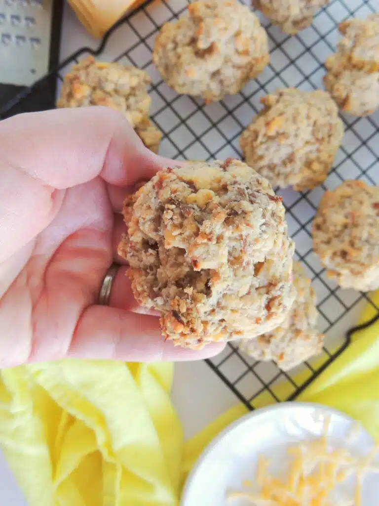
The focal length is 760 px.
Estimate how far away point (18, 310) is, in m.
0.294
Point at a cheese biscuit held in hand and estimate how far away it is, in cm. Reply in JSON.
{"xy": [209, 252], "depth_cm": 24.4}
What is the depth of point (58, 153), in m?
0.278
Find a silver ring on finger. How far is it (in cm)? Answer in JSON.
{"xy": [107, 285], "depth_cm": 31.7}
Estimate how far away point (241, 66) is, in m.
0.343
